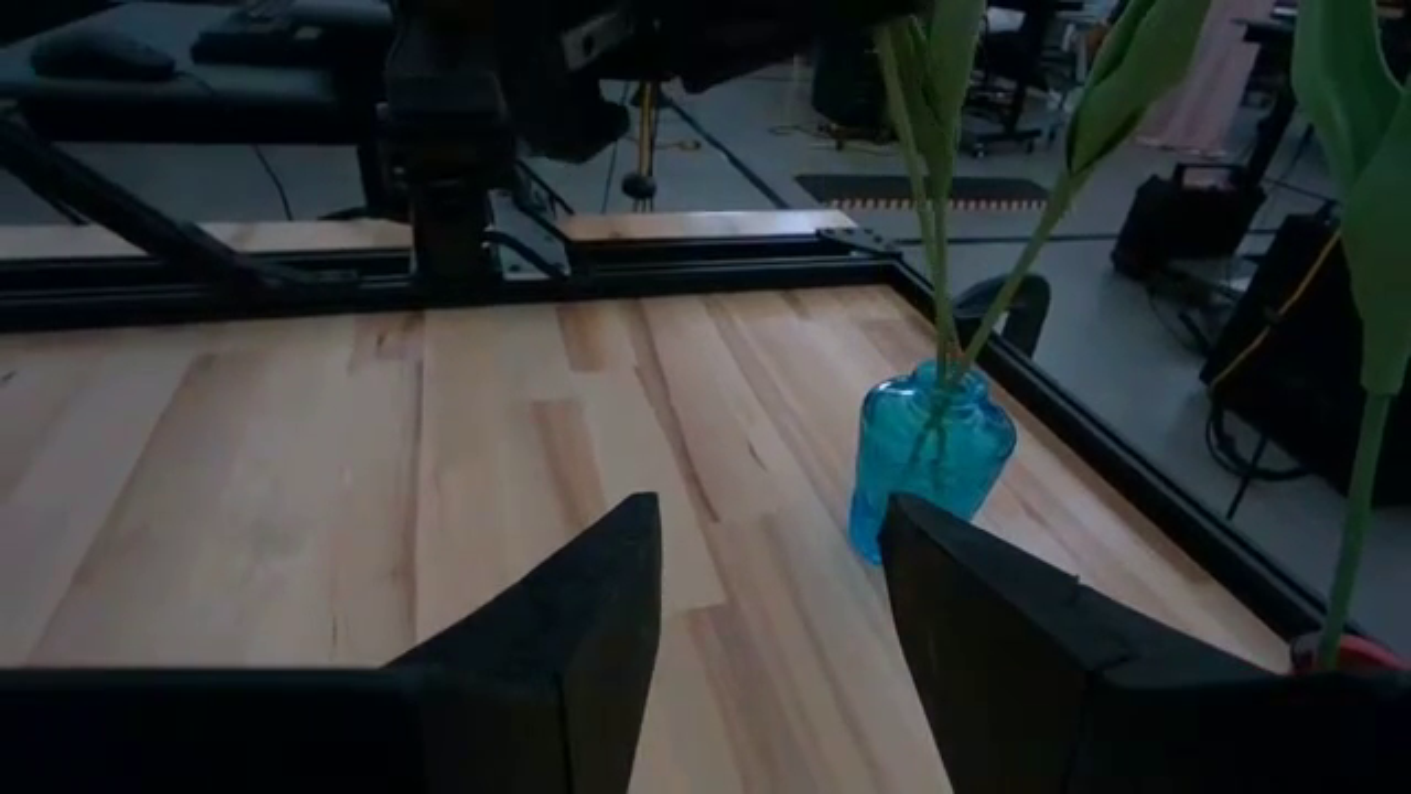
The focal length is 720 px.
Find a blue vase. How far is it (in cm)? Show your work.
Pixel: (953, 475)
Opposite edges: (855, 484), (1005, 413)
Span in the image = √((1005 − 855)² + (484 − 413)²) = 166 px
True span ≈ 7.6 cm
Depth = focal length × true span ÷ span in the image = 720 × 7.6 ÷ 166 = 33.0 cm
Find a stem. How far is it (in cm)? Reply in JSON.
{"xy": [1379, 400], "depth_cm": 16.9}
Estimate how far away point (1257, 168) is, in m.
2.68
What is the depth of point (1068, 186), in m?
0.22
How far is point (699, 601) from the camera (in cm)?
32.4
